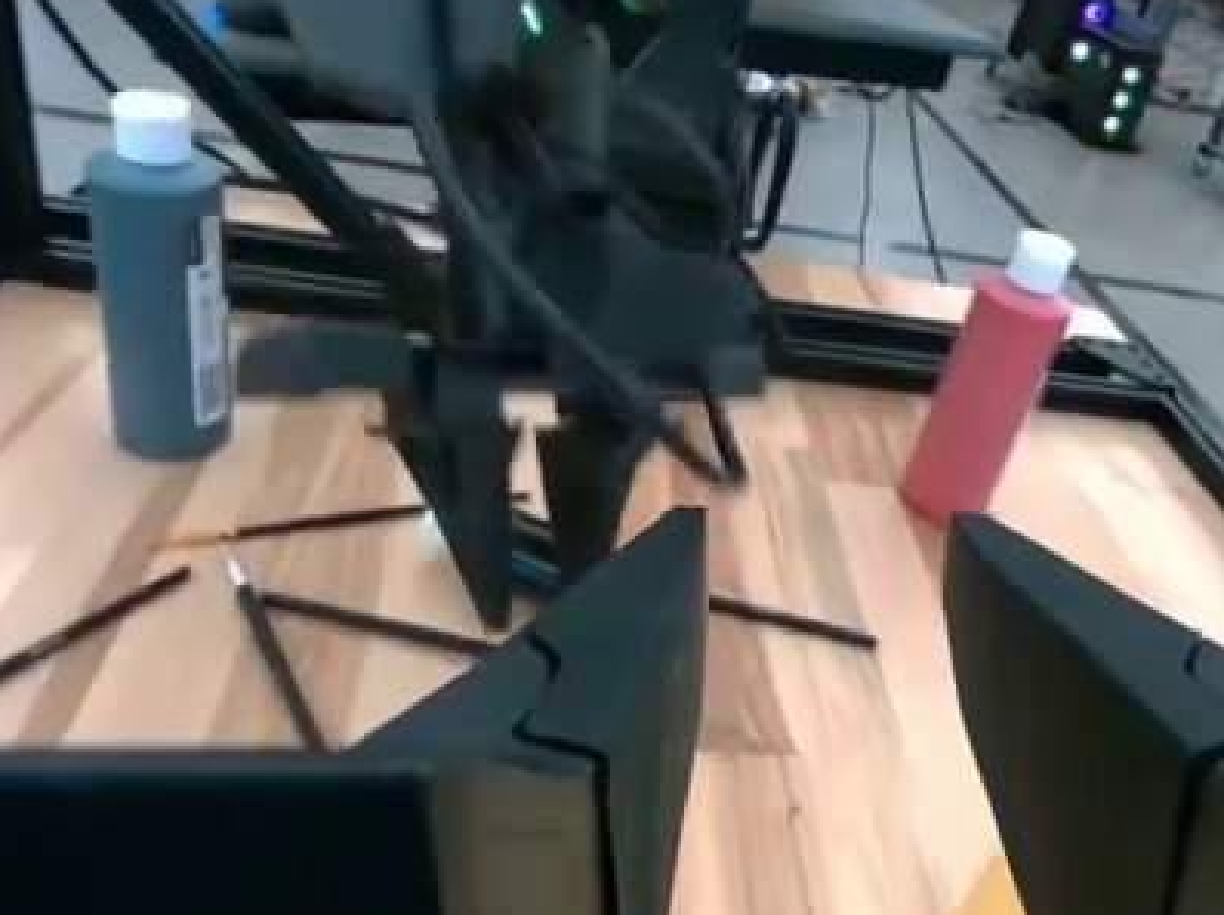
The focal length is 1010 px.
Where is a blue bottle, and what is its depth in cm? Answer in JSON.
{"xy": [149, 177], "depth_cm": 39.5}
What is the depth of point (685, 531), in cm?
9.9
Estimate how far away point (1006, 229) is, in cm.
350.9
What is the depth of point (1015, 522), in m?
0.57
